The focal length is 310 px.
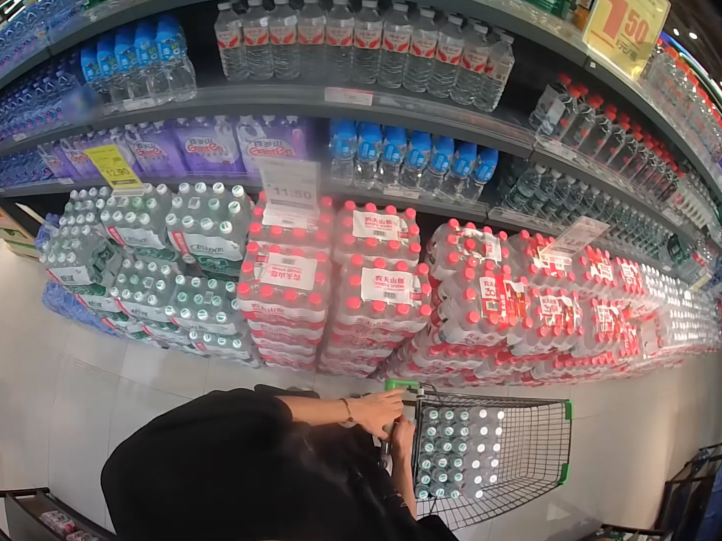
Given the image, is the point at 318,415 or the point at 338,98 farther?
the point at 338,98

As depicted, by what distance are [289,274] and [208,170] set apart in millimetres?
412

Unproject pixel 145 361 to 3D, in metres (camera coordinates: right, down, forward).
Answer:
(-1.175, 0.505, 1.330)

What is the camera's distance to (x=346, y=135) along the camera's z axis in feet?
2.337

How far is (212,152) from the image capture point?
734 mm

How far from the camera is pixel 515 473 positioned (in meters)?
1.005

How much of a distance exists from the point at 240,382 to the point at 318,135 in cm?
125.1

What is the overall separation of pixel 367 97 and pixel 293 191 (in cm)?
29.9

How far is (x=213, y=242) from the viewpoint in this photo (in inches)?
31.34

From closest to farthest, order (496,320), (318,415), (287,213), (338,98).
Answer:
(318,415)
(338,98)
(496,320)
(287,213)

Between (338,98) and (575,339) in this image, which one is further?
(575,339)

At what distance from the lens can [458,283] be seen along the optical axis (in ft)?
2.633

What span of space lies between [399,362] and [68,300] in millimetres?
1569

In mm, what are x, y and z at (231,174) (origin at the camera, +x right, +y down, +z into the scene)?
(-374, -288, 818)

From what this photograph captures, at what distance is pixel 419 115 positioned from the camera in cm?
63.0

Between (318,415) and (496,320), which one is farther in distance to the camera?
(496,320)

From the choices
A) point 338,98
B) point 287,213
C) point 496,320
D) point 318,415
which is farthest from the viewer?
point 287,213

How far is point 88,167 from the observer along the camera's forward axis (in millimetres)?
720

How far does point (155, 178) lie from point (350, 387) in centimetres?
122.1

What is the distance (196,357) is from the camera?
4.553ft

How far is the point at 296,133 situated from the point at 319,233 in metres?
0.277

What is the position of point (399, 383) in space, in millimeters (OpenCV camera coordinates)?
(101, 279, 721)

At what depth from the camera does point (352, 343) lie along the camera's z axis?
102.0cm
